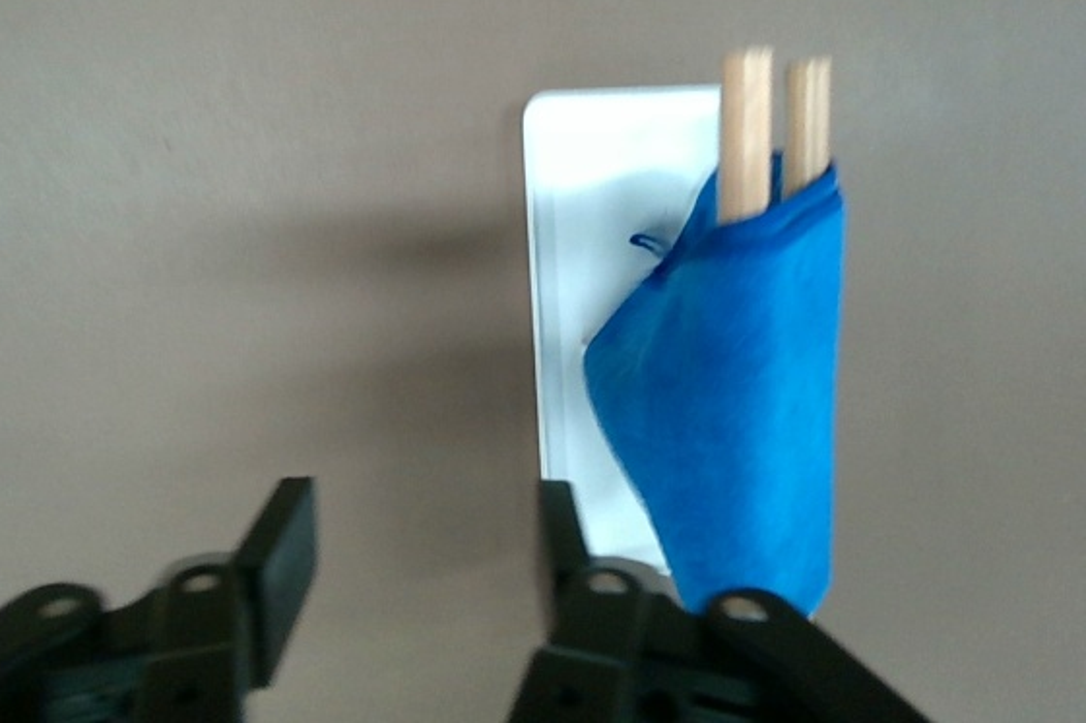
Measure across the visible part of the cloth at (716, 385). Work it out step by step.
True span ≈ 9.2 cm
Edges: (585, 380), (833, 391)
Span in pixels = √((833 - 585)² + (391 - 380)²) = 248 px
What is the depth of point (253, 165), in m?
0.330
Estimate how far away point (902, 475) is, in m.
0.411
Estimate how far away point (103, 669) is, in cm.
10.6
